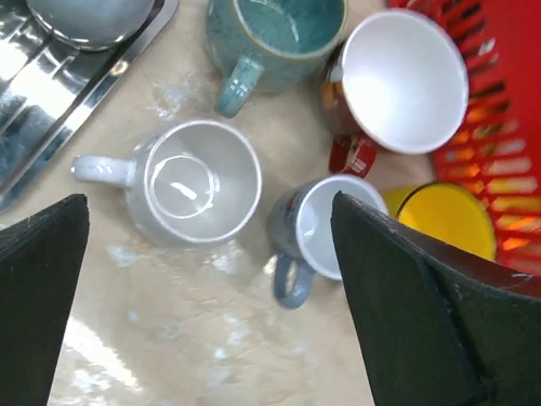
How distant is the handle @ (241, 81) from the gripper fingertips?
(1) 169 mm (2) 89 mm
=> (1) 169 mm
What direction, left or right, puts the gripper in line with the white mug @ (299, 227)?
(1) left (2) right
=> (2) right
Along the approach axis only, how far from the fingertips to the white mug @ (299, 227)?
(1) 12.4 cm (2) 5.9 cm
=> (2) 5.9 cm
